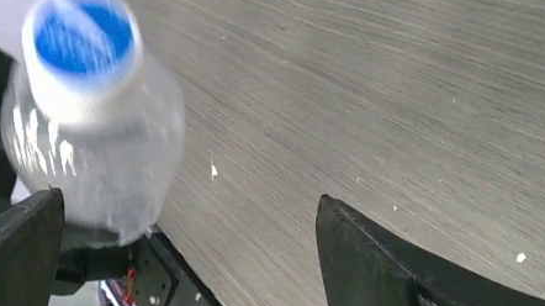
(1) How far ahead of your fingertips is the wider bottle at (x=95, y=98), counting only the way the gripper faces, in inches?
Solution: 0.7in forward.
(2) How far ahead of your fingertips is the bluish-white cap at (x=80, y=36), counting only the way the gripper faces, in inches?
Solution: 1.1in forward.
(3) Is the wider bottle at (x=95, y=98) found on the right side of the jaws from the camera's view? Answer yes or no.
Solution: no
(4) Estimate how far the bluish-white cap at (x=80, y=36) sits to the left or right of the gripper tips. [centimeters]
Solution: Probably 2.7cm to the left.
